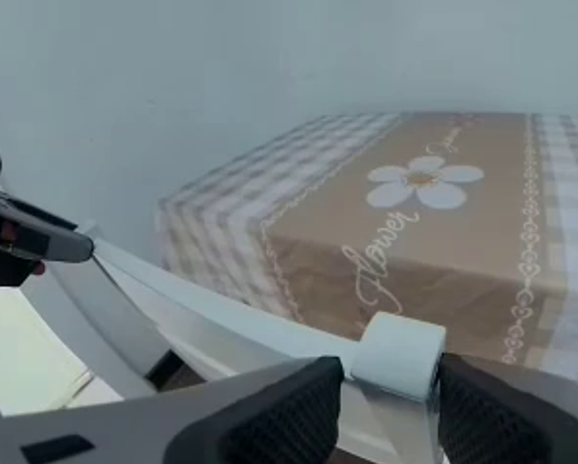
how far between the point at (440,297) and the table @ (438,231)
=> around 7.2 centimetres
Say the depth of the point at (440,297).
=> around 25.8 centimetres
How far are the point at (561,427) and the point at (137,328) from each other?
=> around 123.4 centimetres
